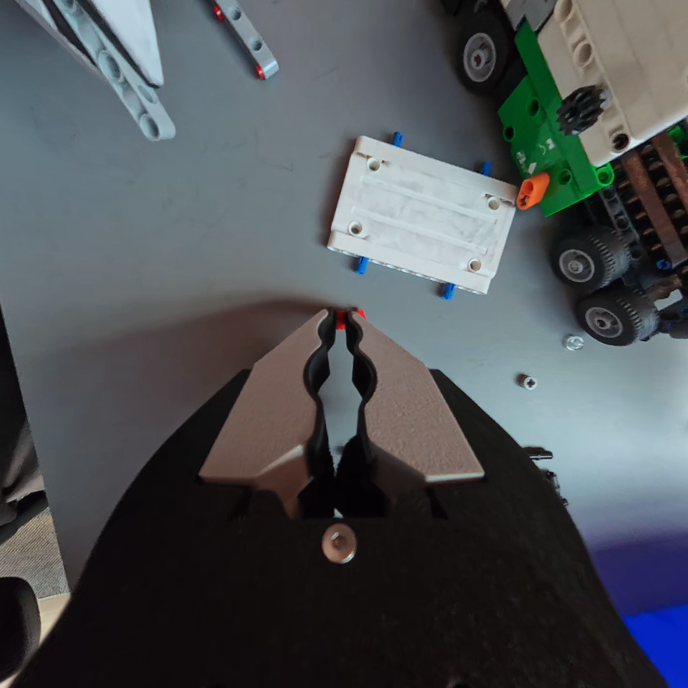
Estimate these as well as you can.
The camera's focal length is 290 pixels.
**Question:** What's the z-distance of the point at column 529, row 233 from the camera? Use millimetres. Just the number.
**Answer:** 157

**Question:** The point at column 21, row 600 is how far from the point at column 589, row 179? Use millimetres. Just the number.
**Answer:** 426

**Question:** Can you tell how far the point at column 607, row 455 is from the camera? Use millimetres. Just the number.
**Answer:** 168

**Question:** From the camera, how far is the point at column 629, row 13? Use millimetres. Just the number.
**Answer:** 85

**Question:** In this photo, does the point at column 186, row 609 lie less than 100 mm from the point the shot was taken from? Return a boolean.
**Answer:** True

